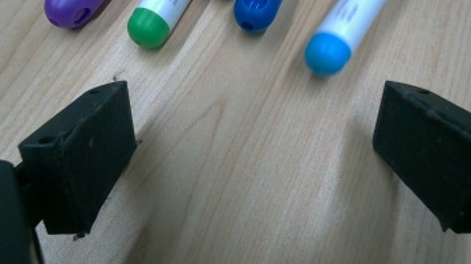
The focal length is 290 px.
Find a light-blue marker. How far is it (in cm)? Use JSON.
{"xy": [333, 43], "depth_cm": 9.6}
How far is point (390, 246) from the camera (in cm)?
8.7
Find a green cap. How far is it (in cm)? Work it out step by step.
Location: (147, 28)
Edges: (130, 17), (163, 39)
Size in the image = √((163 - 130)² + (39 - 17)²) = 40 px
Physical size ≈ 1.4 cm
Depth = focal length · physical size / size in the image = 290 · 1.4 / 40 = 10.2 cm
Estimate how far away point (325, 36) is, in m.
0.097
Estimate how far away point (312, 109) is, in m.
0.105
